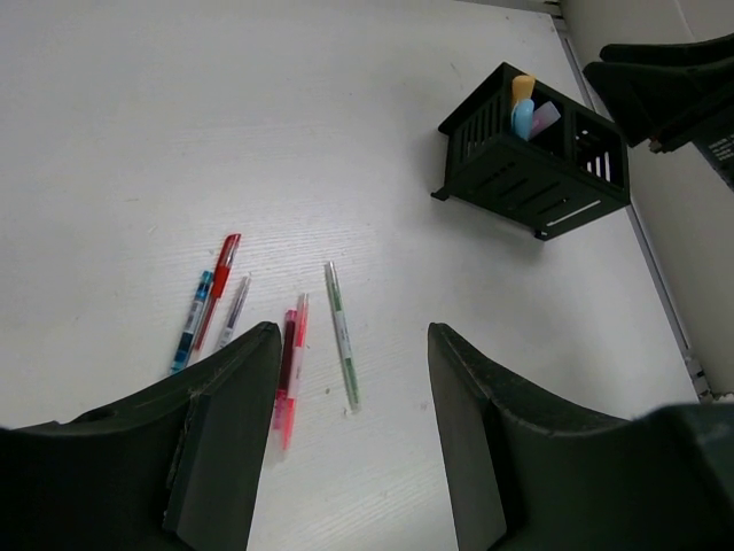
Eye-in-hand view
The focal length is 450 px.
Would the red pen seen at x=231, y=246 be cut away before the middle if you cropped the photo bit by bit from its left side?
Yes
If I slice the image with a vertical cut through the gripper, which piece, right or left, would contain the blue pen seen at x=202, y=292?
Left
If this photo were mirrored left to right, would the red pen seen at x=231, y=246 end up on the right half?
Yes
